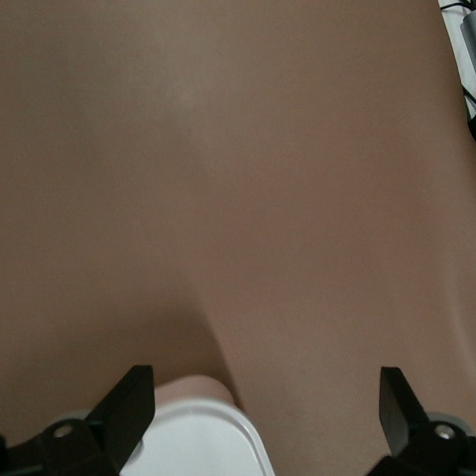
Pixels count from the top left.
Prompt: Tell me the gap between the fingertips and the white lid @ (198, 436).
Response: About 18.9 centimeters straight-line.

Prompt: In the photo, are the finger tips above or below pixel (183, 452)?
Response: The finger tips appear above pixel (183, 452) in the photo.

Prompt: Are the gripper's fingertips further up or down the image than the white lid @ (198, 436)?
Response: In the image, the gripper's fingertips appear further up.

